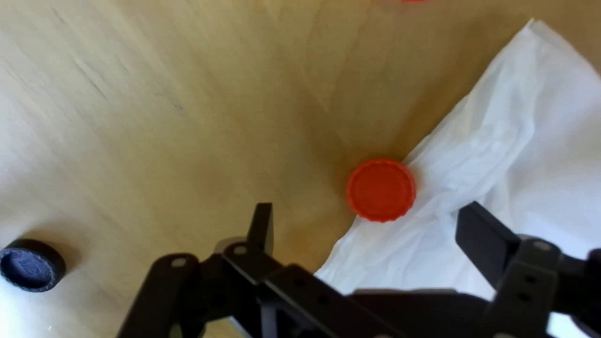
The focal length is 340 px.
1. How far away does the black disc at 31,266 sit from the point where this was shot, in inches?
About 7.3 inches.
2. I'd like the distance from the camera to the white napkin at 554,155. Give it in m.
Around 0.159 metres.
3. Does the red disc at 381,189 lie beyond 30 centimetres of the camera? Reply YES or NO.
NO.
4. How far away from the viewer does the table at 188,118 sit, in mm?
153 millimetres or so.
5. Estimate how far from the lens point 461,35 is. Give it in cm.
Around 13.9 centimetres.
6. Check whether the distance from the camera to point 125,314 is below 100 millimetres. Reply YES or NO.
NO.
